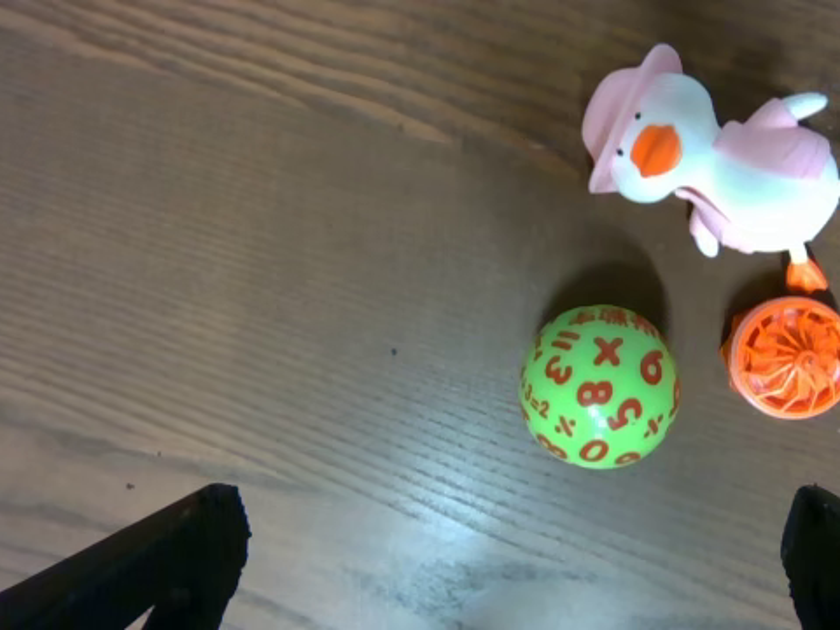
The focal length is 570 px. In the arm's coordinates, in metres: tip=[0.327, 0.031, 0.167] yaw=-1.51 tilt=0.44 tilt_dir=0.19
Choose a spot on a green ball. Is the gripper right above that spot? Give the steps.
Green ball: at (599, 378)
Spot straight below the gripper: (521, 395)
Error right in the picture ≈ 0.028 m
Error up in the picture ≈ 0.009 m
Picture right, in the arm's axes = (cos(yaw), sin(yaw)) = (cos(-1.51), sin(-1.51)) = (0.061, -0.998)
Picture up, in the arm's axes = (-sin(yaw), cos(yaw)) = (0.998, 0.061)
Move = error right × picture right + error up × picture up = 0.028 × (0.061, -0.998) + 0.009 × (0.998, 0.061) = (0.011, -0.027) m
New position = tip + move = (0.327, 0.031) + (0.011, -0.027) = (0.338, 0.004) m
Length of the move = √(0.011² + (-0.027)²) = 0.029 m
Lined up (within 0.02 m)? 0.029 ≥ 0.02, so no
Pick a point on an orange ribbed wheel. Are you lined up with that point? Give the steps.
Orange ribbed wheel: at (793, 357)
Spot straight below the gripper: (521, 395)
Error right in the picture ≈ 0.112 m
Error up in the picture ≈ 0.015 m
Picture right, in the arm's axes = (cos(yaw), sin(yaw)) = (cos(-1.51), sin(-1.51)) = (0.061, -0.998)
Picture up, in the arm's axes = (-sin(yaw), cos(yaw)) = (0.998, 0.061)
Move = error right × picture right + error up × picture up = 0.112 × (0.061, -0.998) + 0.015 × (0.998, 0.061) = (0.022, -0.111) m
New position = tip + move = (0.327, 0.031) + (0.022, -0.111) = (0.349, -0.080) m
Length of the move = √(0.022² + (-0.111)²) = 0.113 m
Lined up (within 0.02 m)? 0.113 ≥ 0.02, so no
